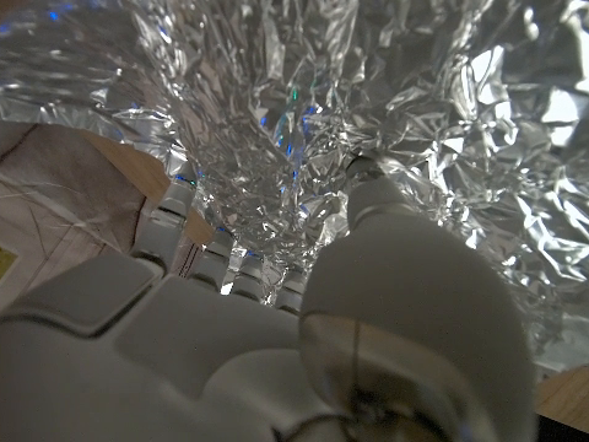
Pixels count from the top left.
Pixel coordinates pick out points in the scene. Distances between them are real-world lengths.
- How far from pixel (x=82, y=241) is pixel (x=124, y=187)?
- approx 103 mm
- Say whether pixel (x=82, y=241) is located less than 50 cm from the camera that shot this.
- yes
